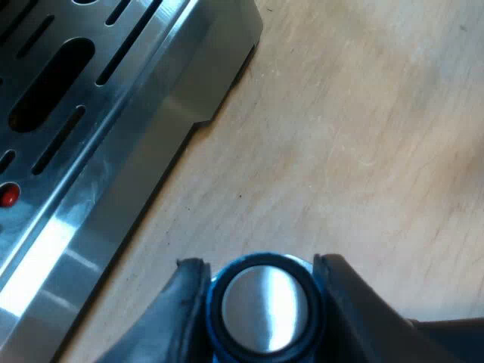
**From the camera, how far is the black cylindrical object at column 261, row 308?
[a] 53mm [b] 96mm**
b

